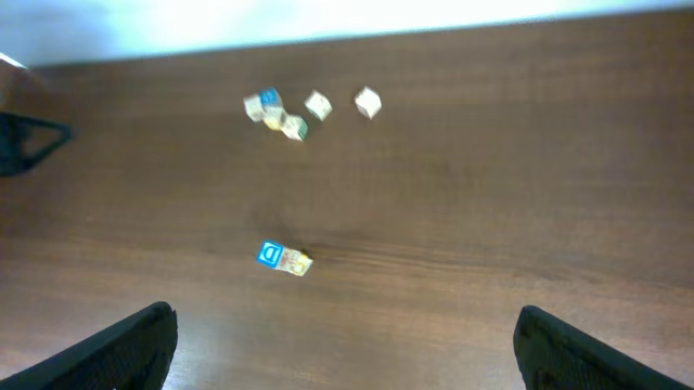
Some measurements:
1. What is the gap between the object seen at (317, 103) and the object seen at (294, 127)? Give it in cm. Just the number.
2.1
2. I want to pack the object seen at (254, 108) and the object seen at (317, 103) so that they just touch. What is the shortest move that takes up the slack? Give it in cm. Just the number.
8.1
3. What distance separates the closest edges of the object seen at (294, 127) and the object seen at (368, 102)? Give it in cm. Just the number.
9.0
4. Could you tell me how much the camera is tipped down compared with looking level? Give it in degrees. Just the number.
68
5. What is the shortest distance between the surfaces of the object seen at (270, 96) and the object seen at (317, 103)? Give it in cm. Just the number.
5.0
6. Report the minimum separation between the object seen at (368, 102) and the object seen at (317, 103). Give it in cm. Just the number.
4.7
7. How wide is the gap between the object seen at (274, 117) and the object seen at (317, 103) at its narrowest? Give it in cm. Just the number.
3.7
